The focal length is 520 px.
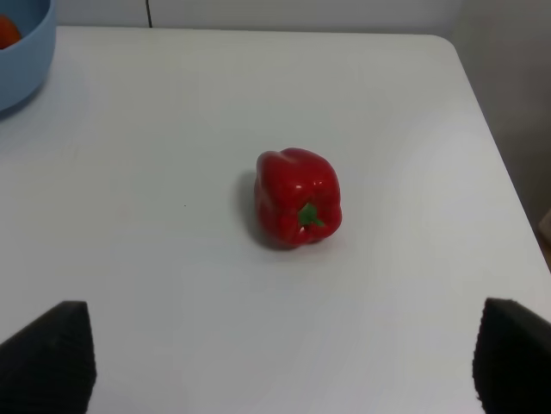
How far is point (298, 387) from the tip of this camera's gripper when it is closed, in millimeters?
269

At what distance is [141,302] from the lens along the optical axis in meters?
0.405

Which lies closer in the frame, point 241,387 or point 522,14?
point 241,387

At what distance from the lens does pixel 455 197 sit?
1.631 feet

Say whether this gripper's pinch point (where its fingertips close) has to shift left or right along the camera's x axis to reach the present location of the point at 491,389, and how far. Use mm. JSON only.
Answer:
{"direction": "right", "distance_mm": 43}

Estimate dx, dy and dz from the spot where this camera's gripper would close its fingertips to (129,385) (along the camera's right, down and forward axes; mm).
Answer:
(-105, 91, 244)

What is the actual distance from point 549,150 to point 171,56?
0.683 m

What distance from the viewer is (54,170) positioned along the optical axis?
19.10 inches

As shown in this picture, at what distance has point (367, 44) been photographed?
0.650 m

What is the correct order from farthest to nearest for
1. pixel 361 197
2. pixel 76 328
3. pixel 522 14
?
pixel 522 14 > pixel 361 197 > pixel 76 328

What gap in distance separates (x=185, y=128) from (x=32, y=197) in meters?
0.159

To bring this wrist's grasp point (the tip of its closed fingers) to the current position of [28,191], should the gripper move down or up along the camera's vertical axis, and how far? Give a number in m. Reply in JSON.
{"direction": "up", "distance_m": 0.047}

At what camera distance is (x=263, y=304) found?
411 mm

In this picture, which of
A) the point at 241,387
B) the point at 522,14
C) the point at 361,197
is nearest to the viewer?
the point at 241,387

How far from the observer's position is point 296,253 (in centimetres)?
44.5

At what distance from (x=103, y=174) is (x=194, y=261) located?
0.131 meters

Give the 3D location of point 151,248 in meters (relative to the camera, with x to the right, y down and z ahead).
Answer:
(-0.102, 0.032, 0.437)

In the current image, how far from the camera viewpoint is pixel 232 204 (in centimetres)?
47.3

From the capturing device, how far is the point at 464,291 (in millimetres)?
431

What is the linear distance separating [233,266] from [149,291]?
70 millimetres

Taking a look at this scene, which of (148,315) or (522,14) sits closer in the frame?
(148,315)

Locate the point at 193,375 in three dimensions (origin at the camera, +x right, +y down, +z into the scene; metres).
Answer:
(-0.057, 0.117, 0.372)

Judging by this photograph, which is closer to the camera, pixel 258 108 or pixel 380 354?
pixel 380 354

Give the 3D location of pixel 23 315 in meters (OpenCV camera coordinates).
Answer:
(-0.187, 0.078, 0.392)

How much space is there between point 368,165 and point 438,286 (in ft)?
0.475

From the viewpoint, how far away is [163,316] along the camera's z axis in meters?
0.399

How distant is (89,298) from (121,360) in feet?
0.193
